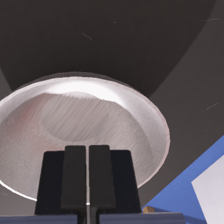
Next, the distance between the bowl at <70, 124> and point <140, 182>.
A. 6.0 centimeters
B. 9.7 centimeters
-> B
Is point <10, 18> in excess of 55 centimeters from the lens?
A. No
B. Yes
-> A
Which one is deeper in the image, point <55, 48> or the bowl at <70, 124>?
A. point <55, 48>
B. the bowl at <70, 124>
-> B
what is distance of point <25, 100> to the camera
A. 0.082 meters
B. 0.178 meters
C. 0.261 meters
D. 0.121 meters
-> C
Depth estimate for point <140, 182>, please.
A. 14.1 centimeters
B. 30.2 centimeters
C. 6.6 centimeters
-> B
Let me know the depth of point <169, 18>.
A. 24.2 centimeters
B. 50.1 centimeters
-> A
